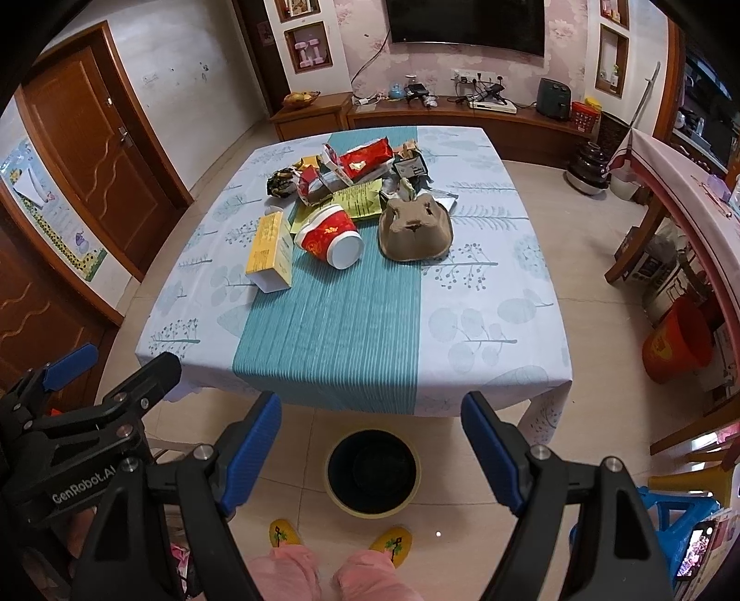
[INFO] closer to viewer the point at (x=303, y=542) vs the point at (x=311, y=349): The point at (x=311, y=349)
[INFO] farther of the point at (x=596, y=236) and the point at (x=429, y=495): The point at (x=596, y=236)
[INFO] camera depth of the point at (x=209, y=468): 7.0 cm
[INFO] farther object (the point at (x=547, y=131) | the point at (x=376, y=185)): The point at (x=547, y=131)
